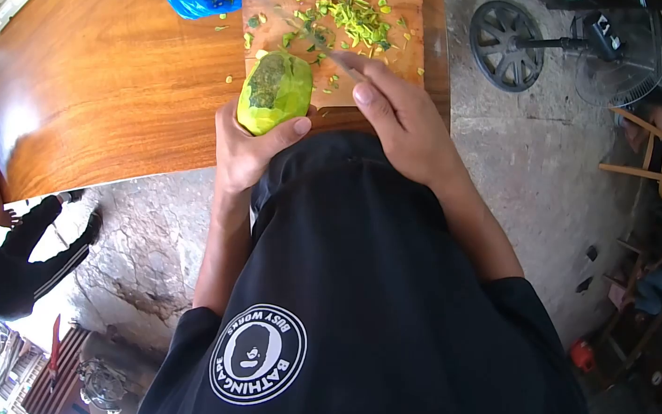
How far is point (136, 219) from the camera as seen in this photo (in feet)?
5.12

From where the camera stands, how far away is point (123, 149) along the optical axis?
1.865 ft

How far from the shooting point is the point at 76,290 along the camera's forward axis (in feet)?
6.03

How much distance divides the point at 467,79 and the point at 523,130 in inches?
19.87

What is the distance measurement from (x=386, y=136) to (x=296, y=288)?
14.9 cm

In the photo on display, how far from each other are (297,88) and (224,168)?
0.362ft

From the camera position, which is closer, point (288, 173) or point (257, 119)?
point (257, 119)

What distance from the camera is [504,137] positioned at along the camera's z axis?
4.594 ft

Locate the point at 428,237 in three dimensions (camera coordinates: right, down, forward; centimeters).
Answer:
(10.0, 3.1, 28.2)

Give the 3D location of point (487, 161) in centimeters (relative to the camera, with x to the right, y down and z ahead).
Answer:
(91.3, -26.0, 148.7)

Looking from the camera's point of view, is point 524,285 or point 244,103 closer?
point 244,103

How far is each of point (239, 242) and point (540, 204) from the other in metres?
2.03

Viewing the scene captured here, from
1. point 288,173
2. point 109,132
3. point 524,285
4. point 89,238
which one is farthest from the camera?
point 89,238

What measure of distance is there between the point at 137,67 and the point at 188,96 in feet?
0.51

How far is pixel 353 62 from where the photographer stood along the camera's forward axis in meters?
0.23

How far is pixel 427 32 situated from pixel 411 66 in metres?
0.09

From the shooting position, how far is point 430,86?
546 millimetres

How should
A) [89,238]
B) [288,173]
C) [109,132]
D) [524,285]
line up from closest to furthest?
1. [524,285]
2. [288,173]
3. [109,132]
4. [89,238]

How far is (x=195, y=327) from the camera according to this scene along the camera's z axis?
11.46 inches

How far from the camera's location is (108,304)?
188.0 centimetres

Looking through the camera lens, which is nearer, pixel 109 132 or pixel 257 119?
pixel 257 119

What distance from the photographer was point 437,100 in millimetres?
567

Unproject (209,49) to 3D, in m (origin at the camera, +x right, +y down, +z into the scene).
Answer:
(-0.246, -0.327, 0.495)
